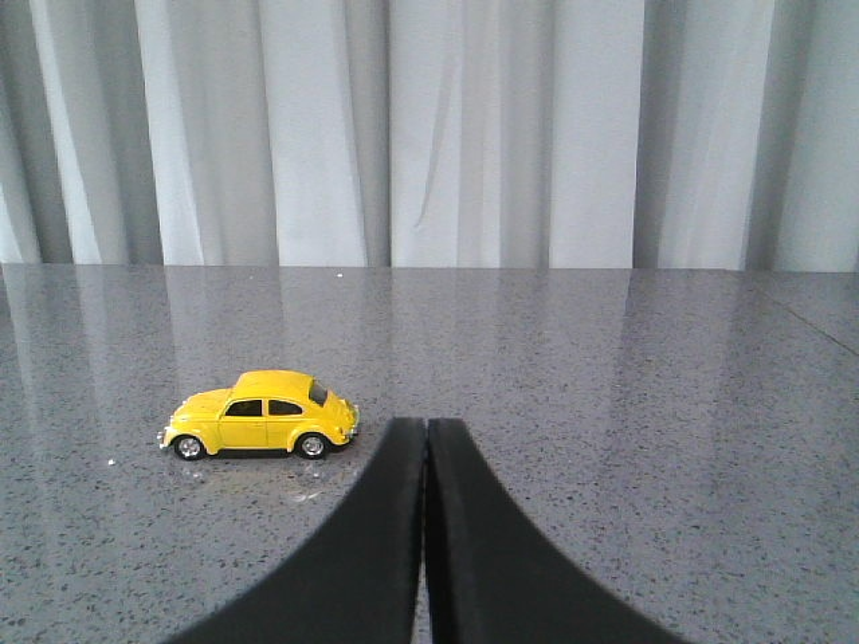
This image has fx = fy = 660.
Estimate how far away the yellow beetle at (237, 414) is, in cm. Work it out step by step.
Physical size ≈ 10.3 cm
Edge pixels: (172, 415), (357, 413)
Size in the image = √((357 − 172)² + (415 − 413)²) = 185 px
Distance = focal length × physical size ÷ size in the image = 660 × 10.3 ÷ 185 = 36.7 cm
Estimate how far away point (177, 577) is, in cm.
28.1
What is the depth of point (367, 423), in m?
0.411
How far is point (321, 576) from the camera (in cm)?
6.8
